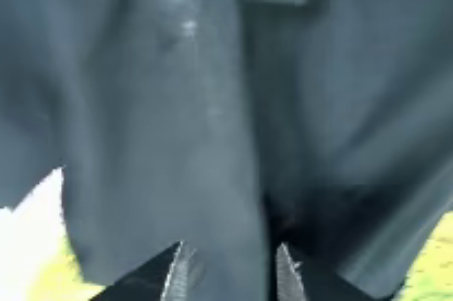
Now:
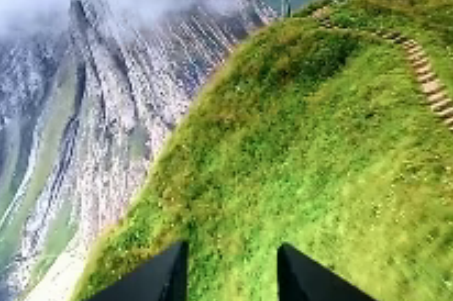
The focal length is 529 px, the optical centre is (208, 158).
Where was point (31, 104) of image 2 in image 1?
out of view
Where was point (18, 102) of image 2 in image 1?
out of view
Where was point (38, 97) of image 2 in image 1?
out of view
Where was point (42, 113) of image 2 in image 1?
out of view
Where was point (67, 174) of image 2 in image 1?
out of view
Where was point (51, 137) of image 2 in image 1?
out of view
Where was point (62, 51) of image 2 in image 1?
out of view
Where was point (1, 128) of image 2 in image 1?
out of view
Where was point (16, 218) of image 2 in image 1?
out of view
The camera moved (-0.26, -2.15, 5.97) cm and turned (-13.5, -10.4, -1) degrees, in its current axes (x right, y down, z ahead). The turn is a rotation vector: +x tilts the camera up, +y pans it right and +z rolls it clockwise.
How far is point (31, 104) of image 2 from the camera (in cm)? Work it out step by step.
In image 1: out of view, so can't triangulate
Estimated depth ≈ 59.2 cm
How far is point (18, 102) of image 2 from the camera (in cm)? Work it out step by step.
In image 1: out of view, so can't triangulate
Estimated depth ≈ 59.5 cm
